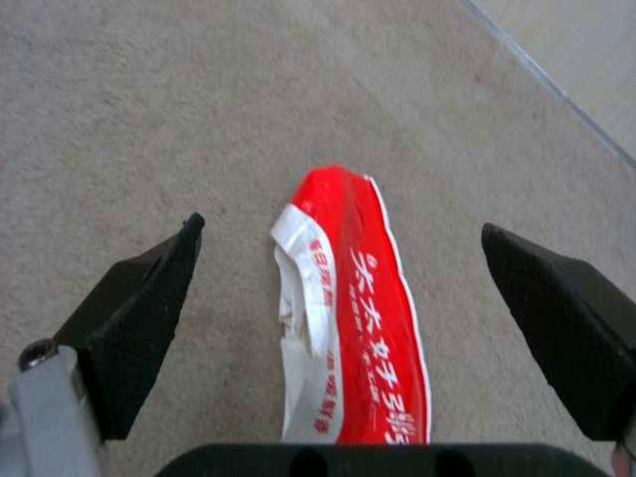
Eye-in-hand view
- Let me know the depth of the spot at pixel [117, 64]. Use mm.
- 196 mm from the camera.
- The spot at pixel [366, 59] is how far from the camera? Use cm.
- The spot at pixel [366, 59] sits about 31.3 cm away.
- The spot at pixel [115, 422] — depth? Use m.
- Estimated at 0.071 m.
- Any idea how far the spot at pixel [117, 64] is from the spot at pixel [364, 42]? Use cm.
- That's roughly 22.4 cm.
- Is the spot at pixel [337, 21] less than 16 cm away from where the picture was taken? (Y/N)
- N
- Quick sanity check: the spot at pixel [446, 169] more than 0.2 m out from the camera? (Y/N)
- Y
